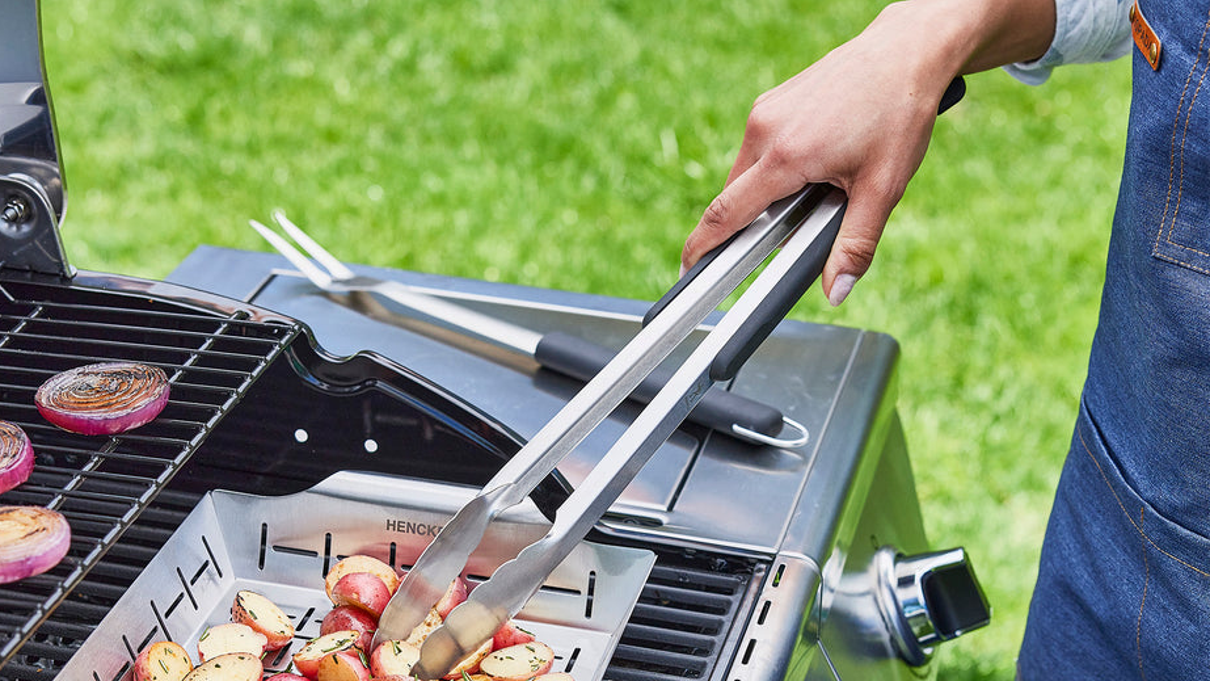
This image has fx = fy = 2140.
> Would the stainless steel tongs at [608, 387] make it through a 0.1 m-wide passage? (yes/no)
yes
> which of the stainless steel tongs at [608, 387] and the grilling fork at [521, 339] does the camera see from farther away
the grilling fork
